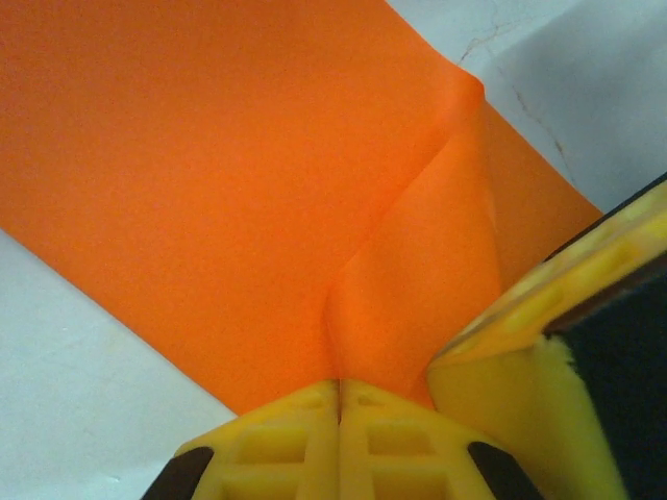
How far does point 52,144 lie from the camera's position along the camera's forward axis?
0.088 meters

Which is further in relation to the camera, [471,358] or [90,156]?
[90,156]

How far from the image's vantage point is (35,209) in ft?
0.284

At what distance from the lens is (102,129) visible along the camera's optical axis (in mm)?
89

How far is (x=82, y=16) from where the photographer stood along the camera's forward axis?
9.0 centimetres

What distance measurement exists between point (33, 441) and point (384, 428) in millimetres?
73

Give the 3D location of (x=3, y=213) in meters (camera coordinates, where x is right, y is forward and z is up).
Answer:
(-0.070, 0.085, 0.008)

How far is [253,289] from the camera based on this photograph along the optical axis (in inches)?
3.69

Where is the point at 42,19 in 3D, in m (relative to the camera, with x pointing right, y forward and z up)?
(-0.063, 0.088, 0.050)

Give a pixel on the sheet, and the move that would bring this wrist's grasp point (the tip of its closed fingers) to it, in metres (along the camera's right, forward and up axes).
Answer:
(261, 188), offset (-0.018, 0.001, 0.049)

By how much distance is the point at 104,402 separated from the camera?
87 millimetres

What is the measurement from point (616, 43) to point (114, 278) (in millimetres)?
144

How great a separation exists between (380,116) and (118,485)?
103 mm

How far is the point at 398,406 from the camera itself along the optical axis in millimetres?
76

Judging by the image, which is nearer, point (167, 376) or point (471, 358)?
point (471, 358)

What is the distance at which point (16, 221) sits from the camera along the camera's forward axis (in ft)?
0.281

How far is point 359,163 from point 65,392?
8.2cm
